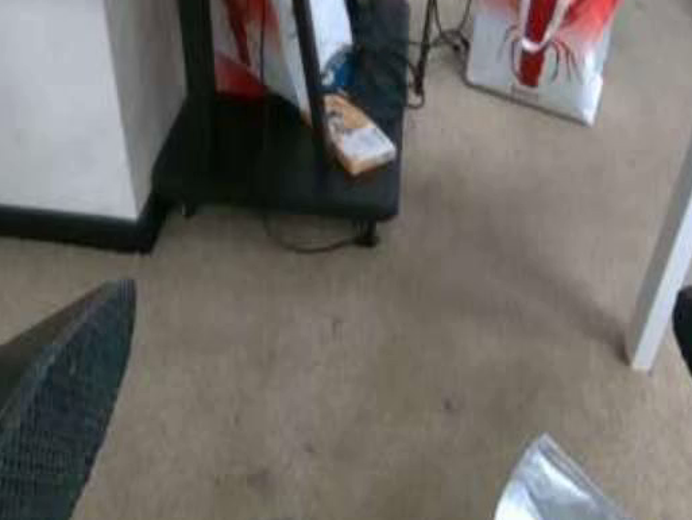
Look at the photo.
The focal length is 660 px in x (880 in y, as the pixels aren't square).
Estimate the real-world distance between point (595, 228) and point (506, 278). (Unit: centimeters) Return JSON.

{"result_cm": 22.3}

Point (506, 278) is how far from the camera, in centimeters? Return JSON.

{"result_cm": 110.7}

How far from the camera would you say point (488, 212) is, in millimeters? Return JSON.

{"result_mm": 1217}

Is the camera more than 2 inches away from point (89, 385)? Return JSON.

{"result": true}

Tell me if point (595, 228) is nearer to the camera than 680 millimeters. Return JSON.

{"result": false}

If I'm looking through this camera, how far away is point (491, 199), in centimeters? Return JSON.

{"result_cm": 124.2}

